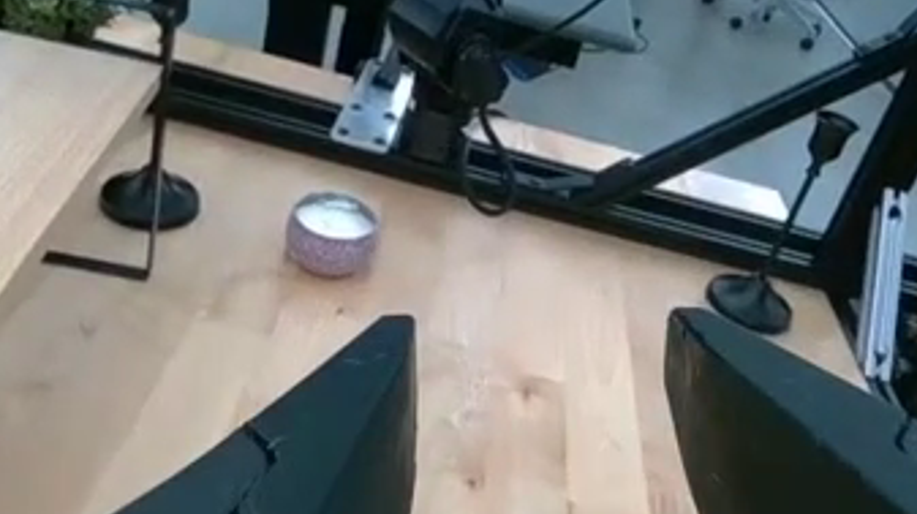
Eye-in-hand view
Question: Would you mind estimating how wide the round tin tealight near (x=333, y=224) is? Answer in a sentence.
Answer: The breadth of the round tin tealight near (x=333, y=224) is about 6.0 centimetres.

Question: How far away does the round tin tealight near (x=333, y=224) sit from the point where this was shot? Answer in a sentence.
Answer: From the lens, the round tin tealight near (x=333, y=224) is about 59.5 centimetres away.

